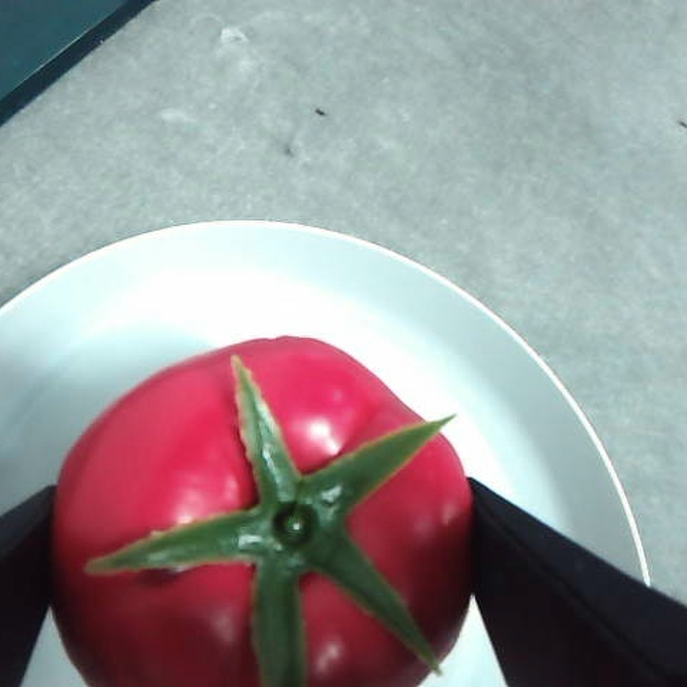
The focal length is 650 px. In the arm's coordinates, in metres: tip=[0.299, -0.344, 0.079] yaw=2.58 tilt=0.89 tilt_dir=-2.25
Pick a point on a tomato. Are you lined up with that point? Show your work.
Tomato: at (261, 531)
Spot straight below the gripper: (269, 500)
Error right in the image ≈ -0.005 m
Error up in the image ≈ -0.011 m
Image right, in the arm's axes = (cos(yaw), sin(yaw)) = (cos(2.58), sin(2.58)) = (-0.846, 0.533)
Image up, in the arm's axes = (-sin(yaw), cos(yaw)) = (-0.533, -0.846)
Move = error right × image right + error up × image up = -0.005 × (-0.846, 0.533) + (-0.011) × (-0.533, -0.846) = (0.010, 0.007) m
Target = tip + move = (0.299, -0.344) + (0.010, 0.007) = (0.309, -0.337) m
Distance to move = √(0.010² + 0.007²) = 0.012 m
Lined up (within 0.02 m)? 0.012 < 0.02, so yes
